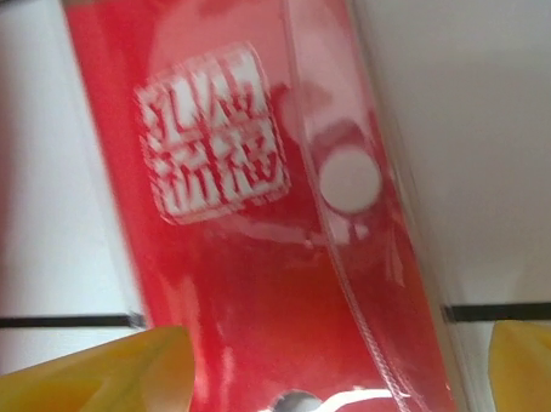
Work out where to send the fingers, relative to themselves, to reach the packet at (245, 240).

Left 2.2 cm, up 0.7 cm, forward 2.6 cm

